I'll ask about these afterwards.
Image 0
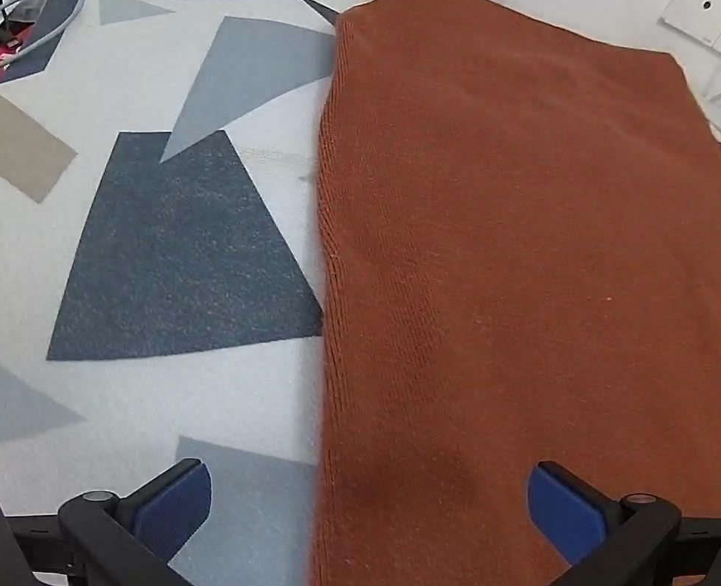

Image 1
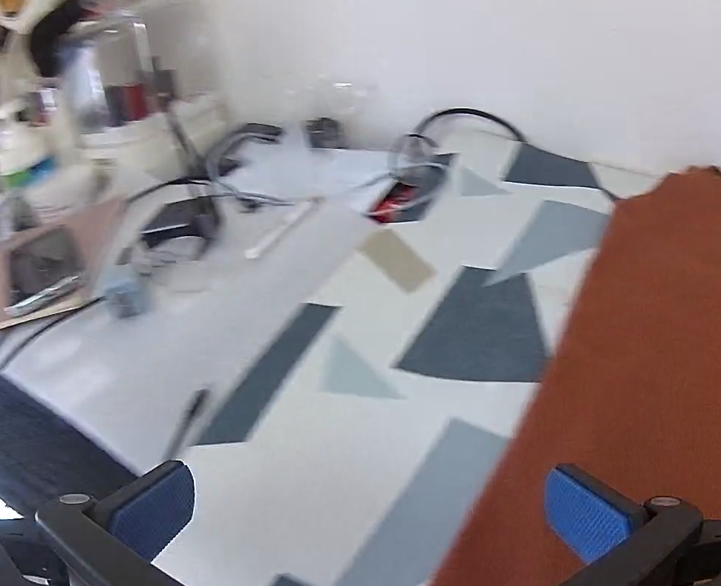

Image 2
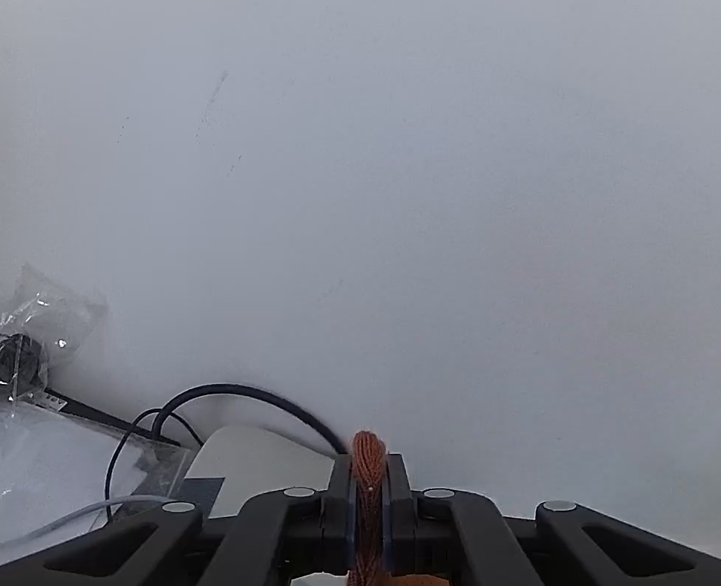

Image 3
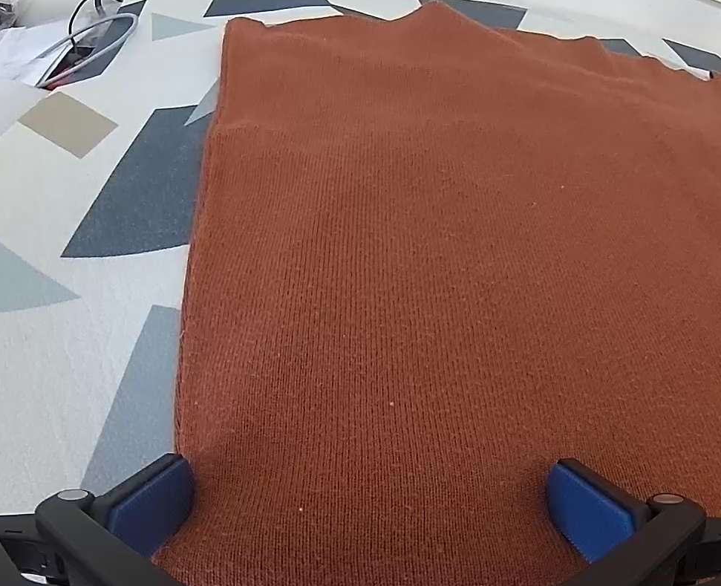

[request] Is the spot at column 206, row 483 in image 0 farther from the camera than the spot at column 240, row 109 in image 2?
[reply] no
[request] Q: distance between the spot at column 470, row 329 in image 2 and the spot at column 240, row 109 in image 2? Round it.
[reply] approximately 18 centimeters
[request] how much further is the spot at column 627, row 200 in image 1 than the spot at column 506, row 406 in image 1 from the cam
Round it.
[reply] approximately 15 centimeters
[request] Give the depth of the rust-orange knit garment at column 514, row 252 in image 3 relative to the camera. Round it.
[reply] approximately 21 centimeters
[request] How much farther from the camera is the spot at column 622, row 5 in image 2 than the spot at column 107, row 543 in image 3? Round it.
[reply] 17 centimeters
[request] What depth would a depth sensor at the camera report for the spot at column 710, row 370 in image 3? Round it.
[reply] approximately 17 centimeters
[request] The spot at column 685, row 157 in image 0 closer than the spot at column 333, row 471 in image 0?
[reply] no
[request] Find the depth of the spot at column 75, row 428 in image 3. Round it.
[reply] approximately 17 centimeters
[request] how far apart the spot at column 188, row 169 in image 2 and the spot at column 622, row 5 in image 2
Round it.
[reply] approximately 27 centimeters
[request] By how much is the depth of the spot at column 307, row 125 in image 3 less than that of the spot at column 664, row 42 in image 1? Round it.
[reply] 22 centimeters
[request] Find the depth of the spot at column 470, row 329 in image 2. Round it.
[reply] approximately 33 centimeters
